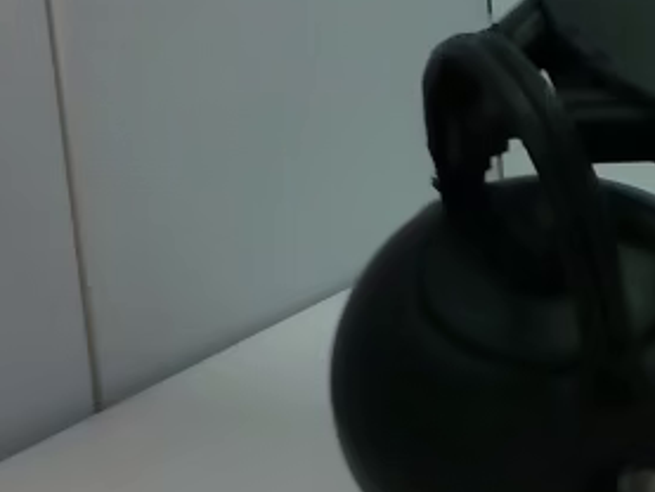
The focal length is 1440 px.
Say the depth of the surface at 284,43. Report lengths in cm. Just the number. 78.6
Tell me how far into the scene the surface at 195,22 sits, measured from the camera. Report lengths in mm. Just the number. 723
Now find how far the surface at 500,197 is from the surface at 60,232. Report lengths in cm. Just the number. 31.1
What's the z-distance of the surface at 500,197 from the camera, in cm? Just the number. 39.8
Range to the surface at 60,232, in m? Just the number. 0.659
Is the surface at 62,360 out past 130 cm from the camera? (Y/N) N.
